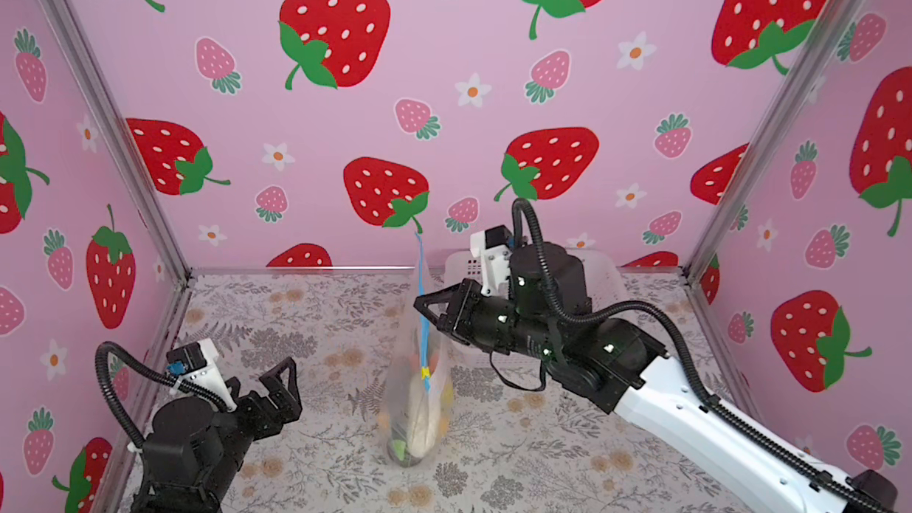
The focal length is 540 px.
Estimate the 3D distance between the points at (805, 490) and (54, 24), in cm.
111.8
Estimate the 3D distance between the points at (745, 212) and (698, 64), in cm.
34.2
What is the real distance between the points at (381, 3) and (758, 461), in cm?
81.6
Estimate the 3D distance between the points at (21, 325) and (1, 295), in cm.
5.2
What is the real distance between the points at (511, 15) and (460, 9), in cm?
8.2
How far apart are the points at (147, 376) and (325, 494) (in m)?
0.431
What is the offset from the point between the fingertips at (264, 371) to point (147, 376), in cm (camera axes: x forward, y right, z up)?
-15.6, -8.2, 0.9
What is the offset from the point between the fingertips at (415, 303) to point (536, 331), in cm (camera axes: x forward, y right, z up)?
-13.1, 12.5, -3.4
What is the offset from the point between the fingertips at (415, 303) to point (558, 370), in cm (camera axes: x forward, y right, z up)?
-15.7, 14.1, -7.4
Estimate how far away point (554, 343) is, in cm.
53.9
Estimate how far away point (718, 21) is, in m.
0.872
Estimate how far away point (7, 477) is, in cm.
73.2
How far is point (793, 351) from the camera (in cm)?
95.6
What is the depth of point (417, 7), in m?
0.851
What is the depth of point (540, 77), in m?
0.940
